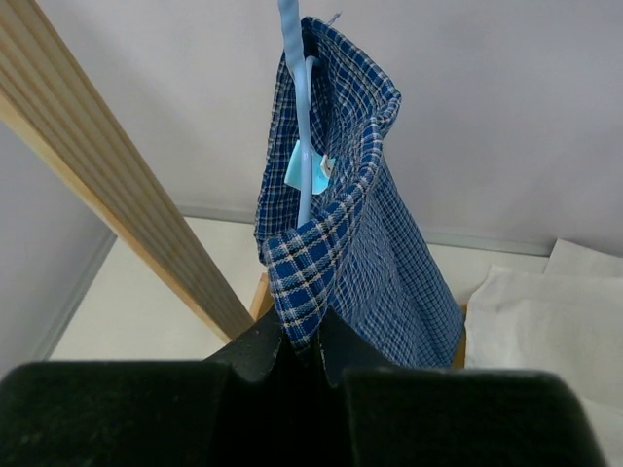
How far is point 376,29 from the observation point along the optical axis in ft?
1.33

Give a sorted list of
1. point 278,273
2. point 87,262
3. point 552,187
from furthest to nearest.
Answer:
point 87,262 > point 552,187 > point 278,273

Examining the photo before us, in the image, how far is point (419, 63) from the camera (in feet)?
1.40

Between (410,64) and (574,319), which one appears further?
(574,319)

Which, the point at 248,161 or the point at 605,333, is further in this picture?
the point at 248,161

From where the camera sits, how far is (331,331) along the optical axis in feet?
0.32

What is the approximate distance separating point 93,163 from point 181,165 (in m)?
0.49

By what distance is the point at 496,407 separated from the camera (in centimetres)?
3.2

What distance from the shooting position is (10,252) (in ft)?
2.03

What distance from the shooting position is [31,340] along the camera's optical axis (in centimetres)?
67.8

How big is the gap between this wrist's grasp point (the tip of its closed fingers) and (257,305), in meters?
0.44

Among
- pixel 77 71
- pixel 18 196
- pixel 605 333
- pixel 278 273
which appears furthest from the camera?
pixel 18 196

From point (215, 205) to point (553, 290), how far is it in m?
0.60

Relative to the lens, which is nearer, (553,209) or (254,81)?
(254,81)

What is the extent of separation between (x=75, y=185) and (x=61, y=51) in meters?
0.07

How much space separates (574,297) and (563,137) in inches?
8.65

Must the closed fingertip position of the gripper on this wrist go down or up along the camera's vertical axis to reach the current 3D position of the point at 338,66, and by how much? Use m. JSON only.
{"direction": "up", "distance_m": 0.085}

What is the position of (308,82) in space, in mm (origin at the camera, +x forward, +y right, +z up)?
(145, -1, 59)

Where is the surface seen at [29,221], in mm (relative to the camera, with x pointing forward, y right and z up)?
(647, -483, 26)

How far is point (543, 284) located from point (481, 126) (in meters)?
0.26

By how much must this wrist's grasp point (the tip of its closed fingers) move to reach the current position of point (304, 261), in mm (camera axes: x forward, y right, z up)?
(-56, 2, 14)

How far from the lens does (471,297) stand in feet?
1.80

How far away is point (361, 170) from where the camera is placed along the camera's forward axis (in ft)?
0.37

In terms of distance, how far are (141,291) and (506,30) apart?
0.65 m

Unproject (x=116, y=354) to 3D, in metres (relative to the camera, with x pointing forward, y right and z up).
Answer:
(0.613, -0.317, -0.191)

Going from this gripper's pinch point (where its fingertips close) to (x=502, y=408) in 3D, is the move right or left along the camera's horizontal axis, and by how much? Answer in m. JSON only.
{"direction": "right", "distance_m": 0.020}

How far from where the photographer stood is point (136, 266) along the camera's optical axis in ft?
2.31
